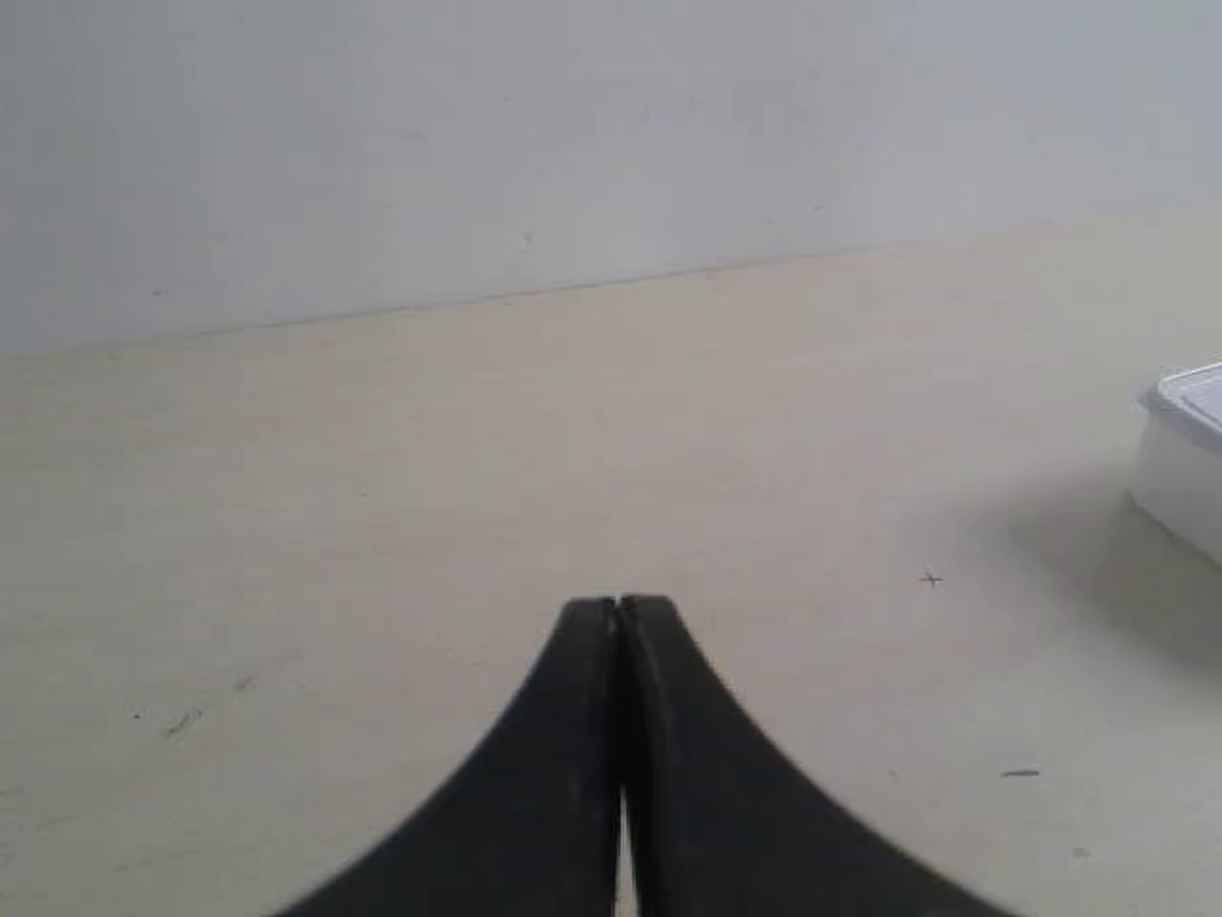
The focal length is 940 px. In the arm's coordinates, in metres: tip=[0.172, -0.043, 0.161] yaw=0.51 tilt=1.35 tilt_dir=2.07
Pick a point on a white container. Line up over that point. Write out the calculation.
White container: at (1177, 486)
Going straight down, the gripper lands: below the image
Offset right in the image ≈ 0.282 m
Offset up in the image ≈ 0.283 m
Image right, in the arm's axes = (cos(yaw), sin(yaw)) = (cos(0.51), sin(0.51)) = (0.873, 0.488)
Image up, in the arm's axes = (-sin(yaw), cos(yaw)) = (-0.488, 0.873)
Move = offset right · image right + offset up · image up = 0.282 · (0.873, 0.488) + 0.283 · (-0.488, 0.873) = (0.108, 0.385) m
New position = tip + move = (0.172, -0.043) + (0.108, 0.385) = (0.280, 0.342) m
Distance to move = √(0.108² + 0.385²) = 0.400 m
Lined up already (within 0.02 m)? 0.400 ≥ 0.02, so no
